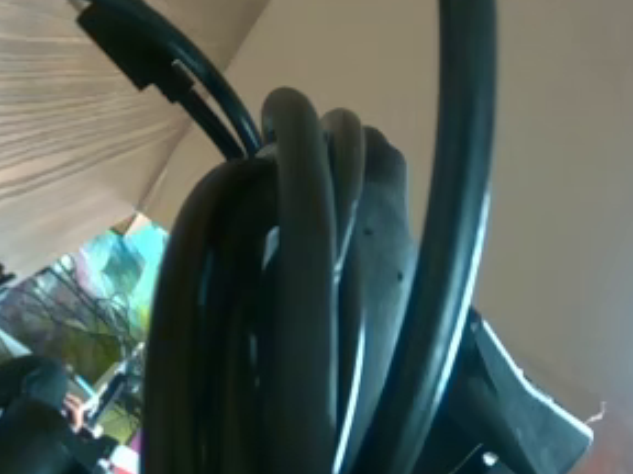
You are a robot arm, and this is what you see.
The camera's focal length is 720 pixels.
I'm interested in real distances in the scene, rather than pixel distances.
How far does pixel (49, 7) sit from pixel (383, 123)?
Answer: Roughly 21.5 in.
What's the camera's distance to pixel (383, 123)?
Answer: Roughly 34.5 in.
I need to know which of pixel (49, 7) and pixel (616, 119) is farther from the camera.
Answer: Pixel (616, 119).
Estimate how far from the lens pixel (95, 102) is.
Answer: Roughly 21.4 in.
What's the range from the camera to pixel (190, 457)?
Answer: Roughly 2.9 in.
Looking at this photo, what's the depth of pixel (20, 128)?
Answer: Roughly 17.7 in.
